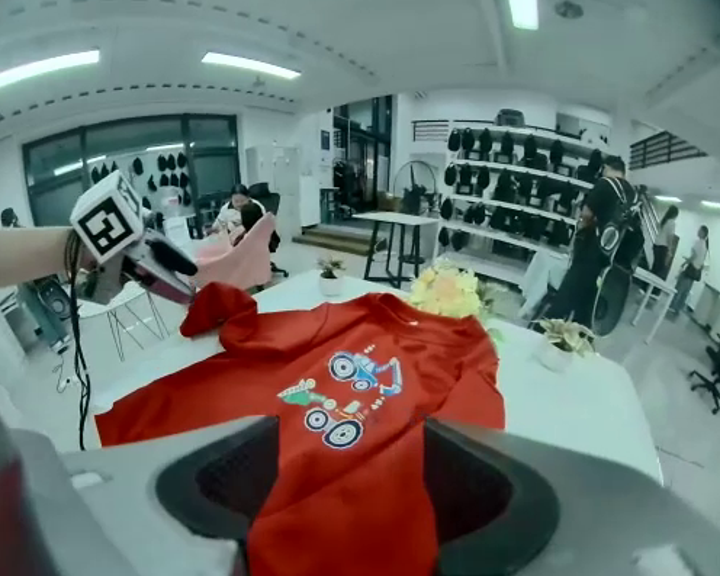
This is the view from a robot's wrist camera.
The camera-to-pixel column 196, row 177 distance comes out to 306.5 cm.
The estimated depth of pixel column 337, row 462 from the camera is 15.7 cm.
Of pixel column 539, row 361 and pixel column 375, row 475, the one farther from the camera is pixel column 539, row 361.
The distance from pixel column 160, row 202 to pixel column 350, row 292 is 376.2 cm.
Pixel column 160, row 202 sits 246.6 cm from the camera.
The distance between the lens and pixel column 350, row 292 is 50.5 cm.
